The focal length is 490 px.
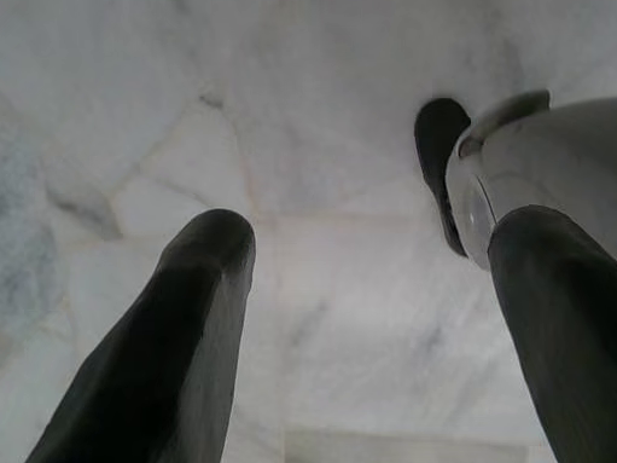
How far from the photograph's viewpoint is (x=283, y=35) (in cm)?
54.5

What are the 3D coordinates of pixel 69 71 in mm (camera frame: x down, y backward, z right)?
(-196, -604, -294)

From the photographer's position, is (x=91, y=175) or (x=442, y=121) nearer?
(x=442, y=121)

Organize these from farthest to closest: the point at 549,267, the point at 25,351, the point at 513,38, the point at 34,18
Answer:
the point at 25,351 > the point at 34,18 > the point at 513,38 > the point at 549,267

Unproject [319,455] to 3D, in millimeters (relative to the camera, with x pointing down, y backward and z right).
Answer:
(311, -676, 17)

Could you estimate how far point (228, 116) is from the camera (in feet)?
1.910

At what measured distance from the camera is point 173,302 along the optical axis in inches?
2.70

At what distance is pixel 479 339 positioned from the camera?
1.960ft

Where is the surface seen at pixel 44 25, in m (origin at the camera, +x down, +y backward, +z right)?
(-0.249, -0.594, -0.320)

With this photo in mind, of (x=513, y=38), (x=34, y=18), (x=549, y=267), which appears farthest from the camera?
(x=34, y=18)

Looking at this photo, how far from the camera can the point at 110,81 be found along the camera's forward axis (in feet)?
1.959

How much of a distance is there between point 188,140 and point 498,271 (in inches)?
21.46

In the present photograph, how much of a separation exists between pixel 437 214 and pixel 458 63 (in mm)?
173

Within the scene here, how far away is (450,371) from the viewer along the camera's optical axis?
0.616 m

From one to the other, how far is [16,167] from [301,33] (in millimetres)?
416

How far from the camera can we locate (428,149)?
21.30 inches

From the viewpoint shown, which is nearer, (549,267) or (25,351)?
(549,267)

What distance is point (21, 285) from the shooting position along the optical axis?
2.282 feet

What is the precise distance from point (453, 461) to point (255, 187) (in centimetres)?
44.8

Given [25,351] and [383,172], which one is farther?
[25,351]

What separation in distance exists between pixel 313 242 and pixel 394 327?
0.490 ft

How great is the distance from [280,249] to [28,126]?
1.188 feet

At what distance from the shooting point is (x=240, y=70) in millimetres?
565
